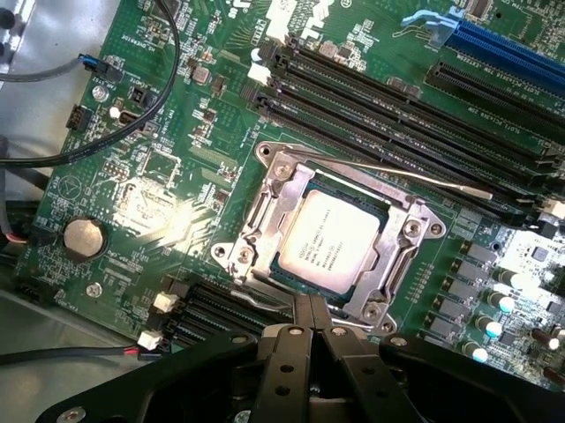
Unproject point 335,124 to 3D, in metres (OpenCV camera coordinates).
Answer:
(0.026, -0.044, 0.168)

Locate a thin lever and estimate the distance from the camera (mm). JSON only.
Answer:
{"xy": [416, 175], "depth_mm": 167}

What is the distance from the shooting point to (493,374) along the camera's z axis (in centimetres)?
8.6

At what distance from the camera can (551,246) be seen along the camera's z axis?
17.1 centimetres

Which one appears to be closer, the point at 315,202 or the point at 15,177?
the point at 315,202

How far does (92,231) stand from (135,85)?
0.250ft

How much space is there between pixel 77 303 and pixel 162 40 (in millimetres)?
142

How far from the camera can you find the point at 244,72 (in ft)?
0.556

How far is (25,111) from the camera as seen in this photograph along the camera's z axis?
0.188m

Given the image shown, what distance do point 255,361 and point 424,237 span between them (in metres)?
0.108

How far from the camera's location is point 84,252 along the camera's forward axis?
6.85 inches

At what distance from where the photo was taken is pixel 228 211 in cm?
17.5

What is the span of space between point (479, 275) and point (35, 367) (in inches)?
8.96

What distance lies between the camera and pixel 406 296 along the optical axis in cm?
17.5

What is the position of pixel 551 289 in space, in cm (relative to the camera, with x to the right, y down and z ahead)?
(13.5, 3.7, 17.3)

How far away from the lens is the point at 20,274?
0.181 m
